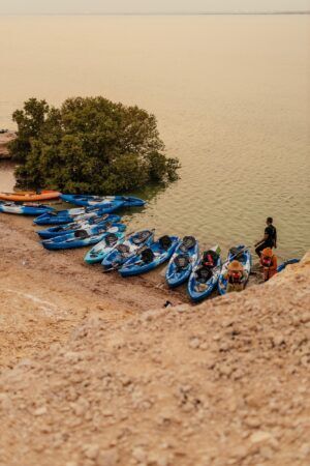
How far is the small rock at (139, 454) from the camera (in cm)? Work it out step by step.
Edge pixels: (139, 446), (139, 463)
Real span ≈ 31.0 cm
Apparent span = 463 - 446 = 17 px
Focal length ≈ 510 px
Distance = focal length * real span / apparent span = 510 * 31.0 / 17 = 930.0 cm
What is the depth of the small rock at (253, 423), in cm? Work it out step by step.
Edge pixels: (244, 423), (261, 423)
Real span ≈ 32.9 cm
Apparent span = 261 - 244 = 17 px
Distance = focal length * real span / apparent span = 510 * 32.9 / 17 = 987.0 cm
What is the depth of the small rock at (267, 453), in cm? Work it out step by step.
Edge pixels: (268, 445), (268, 459)
Real span ≈ 26.7 cm
Apparent span = 459 - 445 = 14 px
Distance = focal length * real span / apparent span = 510 * 26.7 / 14 = 972.6 cm
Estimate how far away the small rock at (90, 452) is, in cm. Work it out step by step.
Edge pixels: (92, 444), (92, 459)
Real span ≈ 28.2 cm
Apparent span = 459 - 444 = 15 px
Distance = focal length * real span / apparent span = 510 * 28.2 / 15 = 958.8 cm
